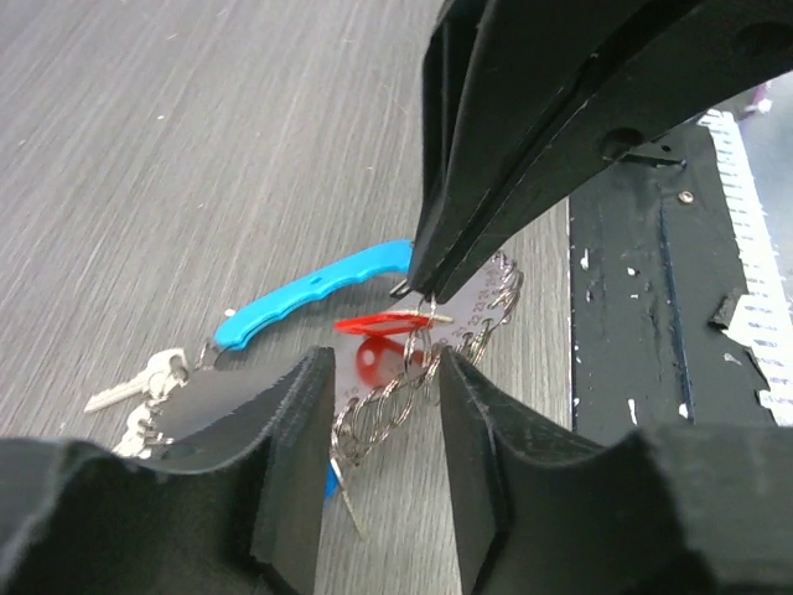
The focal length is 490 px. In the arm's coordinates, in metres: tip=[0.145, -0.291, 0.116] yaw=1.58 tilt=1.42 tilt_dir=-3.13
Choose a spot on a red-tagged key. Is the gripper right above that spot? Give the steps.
Red-tagged key: at (403, 321)
Going straight down, the gripper lands at: (387, 399)
Offset right in the image ≈ 0.005 m
Offset up in the image ≈ 0.019 m
Image right, in the arm's axes = (cos(yaw), sin(yaw)) = (cos(1.58), sin(1.58)) = (-0.009, 1.000)
Image up, in the arm's axes = (-sin(yaw), cos(yaw)) = (-1.000, -0.009)
Move = offset right · image right + offset up · image up = 0.005 · (-0.009, 1.000) + 0.019 · (-1.000, -0.009) = (-0.019, 0.005) m
New position = tip + move = (0.145, -0.291) + (-0.019, 0.005) = (0.126, -0.286) m
Length of the move = √((-0.019)² + 0.005²) = 0.01965 m
Lined up (within 0.02 m)? 0.01965 < 0.02, so yes
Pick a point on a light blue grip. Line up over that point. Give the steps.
Light blue grip: at (389, 257)
Going straight down, the gripper lands at: (387, 399)
Offset right in the image ≈ 0.001 m
Offset up in the image ≈ 0.094 m
Image right, in the arm's axes = (cos(yaw), sin(yaw)) = (cos(1.58), sin(1.58)) = (-0.009, 1.000)
Image up, in the arm's axes = (-sin(yaw), cos(yaw)) = (-1.000, -0.009)
Move = offset right · image right + offset up · image up = 0.001 · (-0.009, 1.000) + 0.094 · (-1.000, -0.009) = (-0.094, 0.000) m
New position = tip + move = (0.145, -0.291) + (-0.094, 0.000) = (0.051, -0.291) m
Length of the move = √((-0.094)² + 0.000²) = 0.094 m
Already lined up (within 0.02 m)? 0.094 ≥ 0.02, so no
